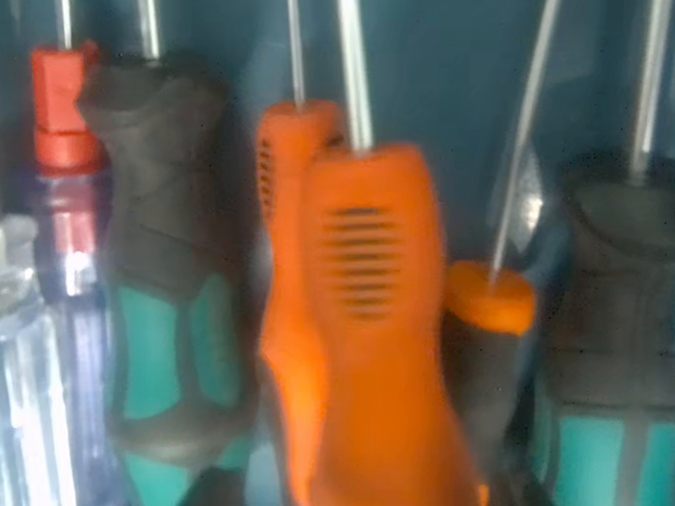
<question>Judge whether pixel (507, 379) lies more than 28cm away from the camera. Return a boolean.</question>
<answer>False</answer>
<question>Find the distance between pixel (472, 250) and the camera. In centimetres, please.</question>
<answer>I'd estimate 14cm.</answer>
<question>Please tell me the depth of pixel (118, 451) as seen from the camera. In centimetres, please.</question>
<answer>Roughly 13cm from the viewpoint.</answer>
